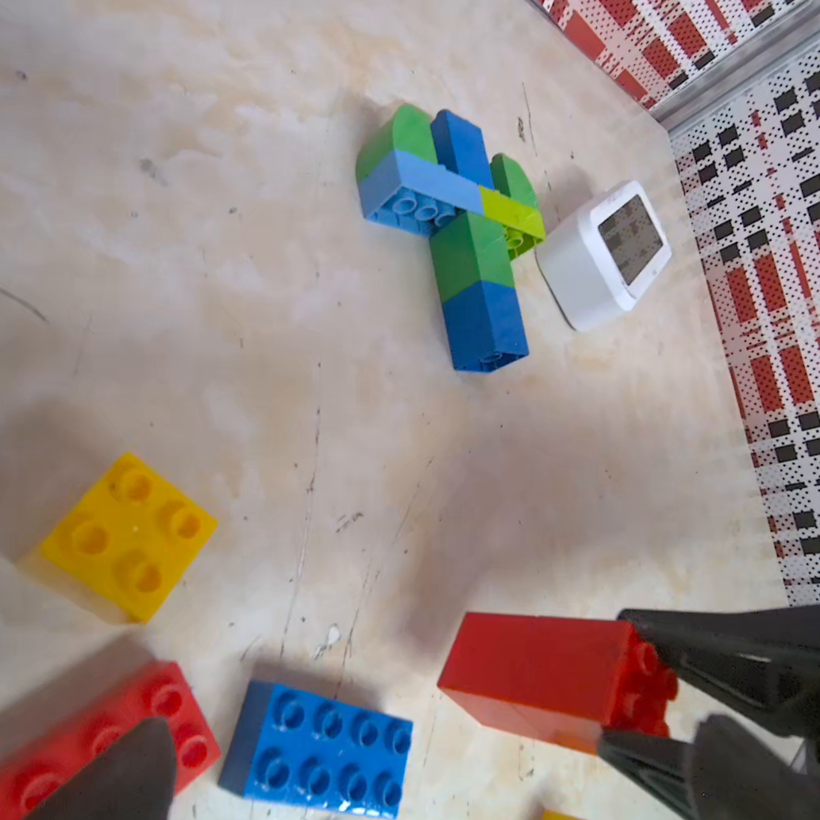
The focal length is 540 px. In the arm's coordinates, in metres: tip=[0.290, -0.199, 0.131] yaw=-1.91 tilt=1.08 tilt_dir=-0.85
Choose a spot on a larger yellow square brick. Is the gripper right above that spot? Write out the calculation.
Larger yellow square brick: at (128, 539)
Going straight down, the gripper lands at: (213, 724)
Error right in the picture ≈ -0.039 m
Error up in the picture ≈ 0.044 m
Picture right, in the arm's axes = (cos(yaw), sin(yaw)) = (cos(-1.91), sin(-1.91)) = (-0.333, -0.943)
Picture up, in the arm's axes = (-sin(yaw), cos(yaw)) = (0.943, -0.333)
Move = error right × picture right + error up × picture up = -0.039 × (-0.333, -0.943) + 0.044 × (0.943, -0.333) = (0.054, 0.022) m
Target = tip + move = (0.290, -0.199) + (0.054, 0.022) = (0.344, -0.177) m
Length of the move = √(0.054² + 0.022²) = 0.058 m
Lined up (within 0.02 m)? 0.058 ≥ 0.02, so no
